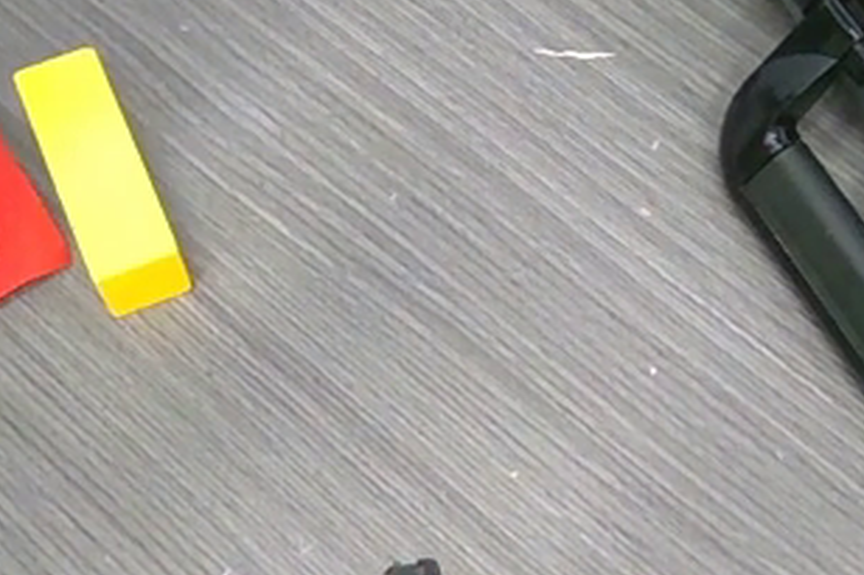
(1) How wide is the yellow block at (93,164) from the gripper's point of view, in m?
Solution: Around 0.026 m.
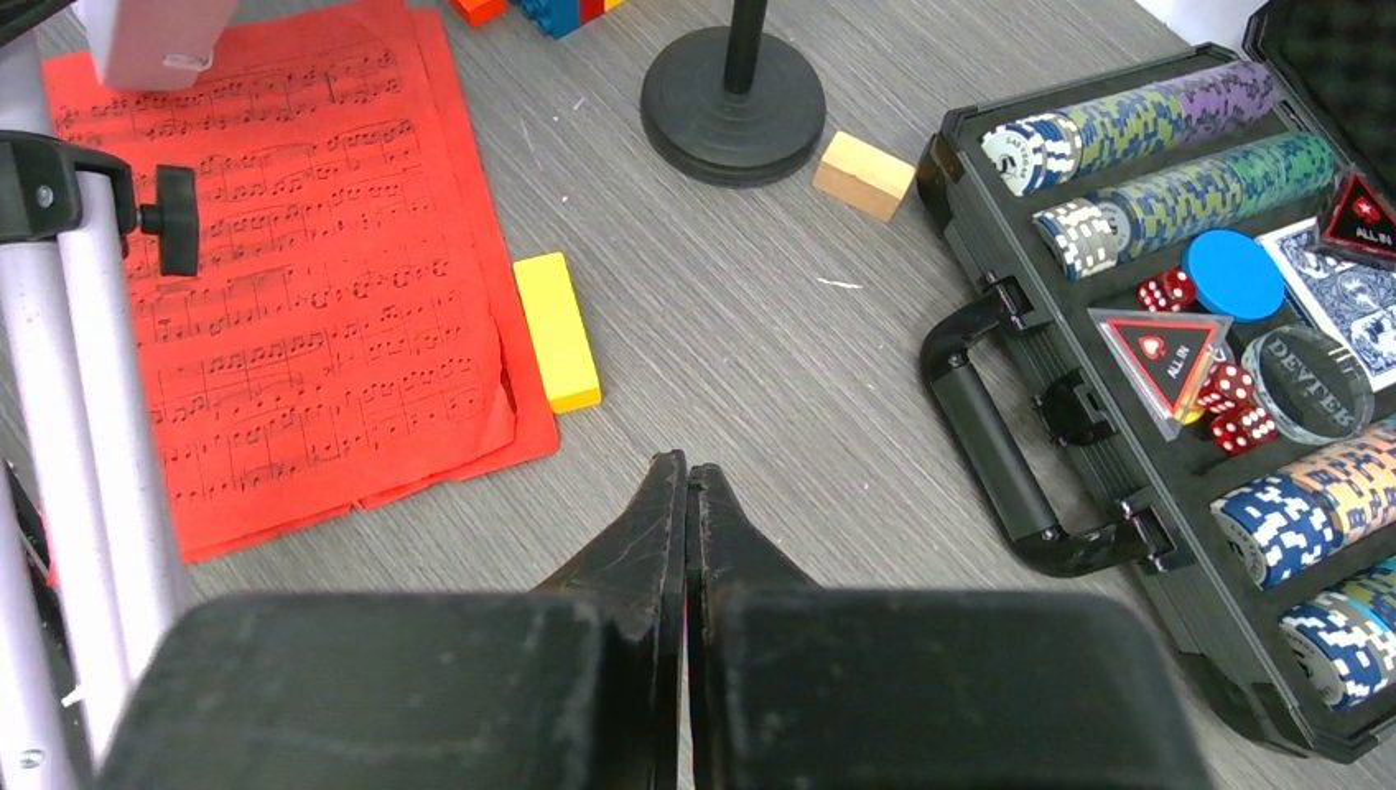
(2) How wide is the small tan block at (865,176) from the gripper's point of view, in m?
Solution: Around 0.032 m.
